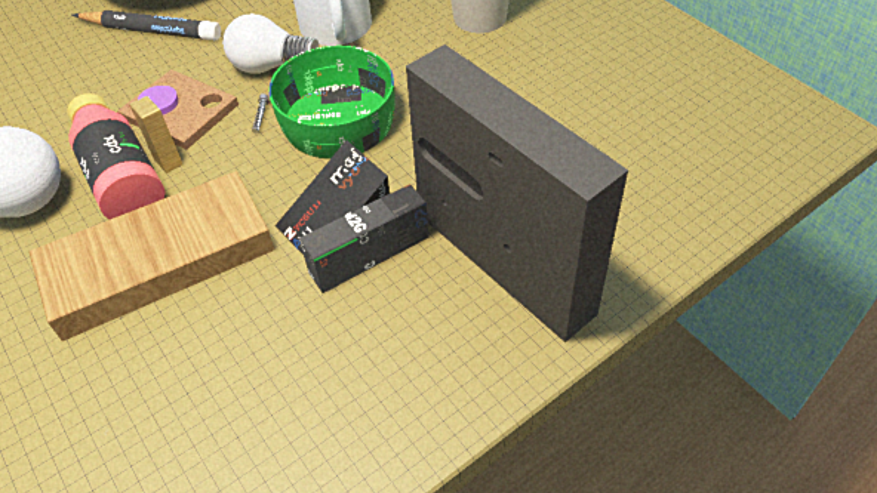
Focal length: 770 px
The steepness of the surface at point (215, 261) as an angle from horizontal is 89°.
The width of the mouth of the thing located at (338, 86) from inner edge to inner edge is 9.7 cm.
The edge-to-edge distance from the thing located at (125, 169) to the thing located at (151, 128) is 0.4 cm.
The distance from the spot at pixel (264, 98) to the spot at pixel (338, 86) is 6.4 cm.
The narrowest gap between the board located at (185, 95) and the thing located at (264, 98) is 1.8 cm.
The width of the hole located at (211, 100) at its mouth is 1.8 cm.
